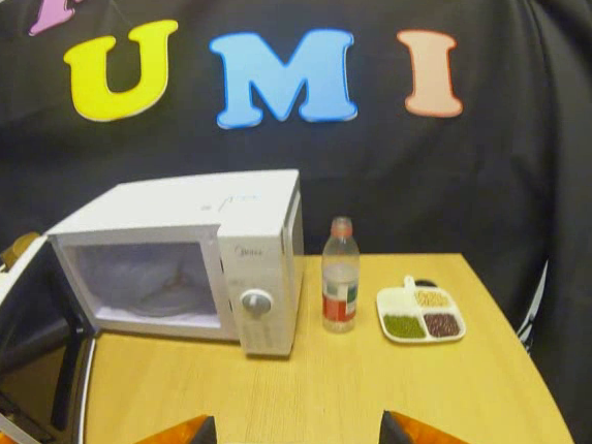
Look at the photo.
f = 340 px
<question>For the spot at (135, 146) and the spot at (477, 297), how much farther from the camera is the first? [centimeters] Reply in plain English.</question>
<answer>Subtracting the depth of the spot at (477, 297) from that of the spot at (135, 146) gives 14.9 cm.</answer>
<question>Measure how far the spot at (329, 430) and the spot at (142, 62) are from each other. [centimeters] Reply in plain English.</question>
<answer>The actual distance between the spot at (329, 430) and the spot at (142, 62) is close to 98.0 cm.</answer>
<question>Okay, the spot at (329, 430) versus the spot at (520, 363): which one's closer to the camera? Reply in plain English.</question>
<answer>Checking the spot at (329, 430) against the spot at (520, 363), the one with less depth is the spot at (329, 430).</answer>
